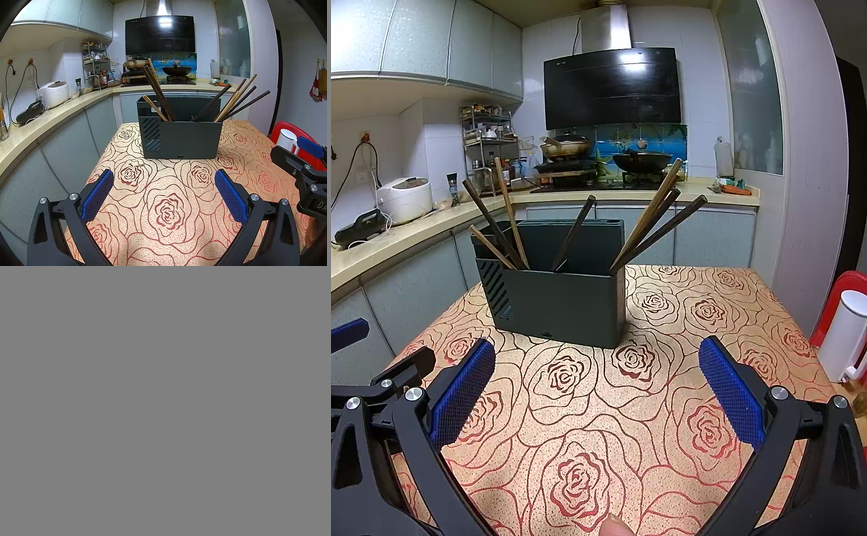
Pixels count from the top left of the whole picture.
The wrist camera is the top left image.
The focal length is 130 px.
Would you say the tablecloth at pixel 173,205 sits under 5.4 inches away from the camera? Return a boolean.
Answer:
false
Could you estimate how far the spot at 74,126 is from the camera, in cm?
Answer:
61.6
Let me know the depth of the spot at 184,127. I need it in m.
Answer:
0.296
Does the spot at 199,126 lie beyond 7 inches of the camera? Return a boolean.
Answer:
true
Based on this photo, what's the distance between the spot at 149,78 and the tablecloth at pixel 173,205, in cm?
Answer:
25.5
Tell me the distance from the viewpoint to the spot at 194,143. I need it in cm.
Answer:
31.6
